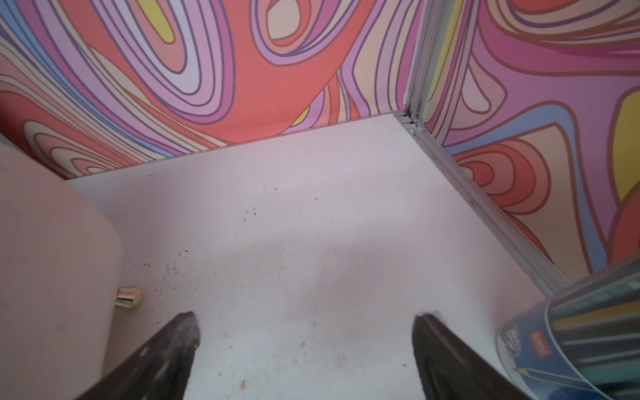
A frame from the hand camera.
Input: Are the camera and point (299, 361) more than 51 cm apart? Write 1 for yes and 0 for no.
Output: 0
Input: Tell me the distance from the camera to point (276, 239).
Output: Roughly 31.3 cm.
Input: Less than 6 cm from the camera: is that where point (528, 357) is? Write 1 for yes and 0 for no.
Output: 0
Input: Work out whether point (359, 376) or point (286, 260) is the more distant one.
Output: Point (286, 260).
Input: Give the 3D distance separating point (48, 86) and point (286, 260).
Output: Roughly 50.6 cm.
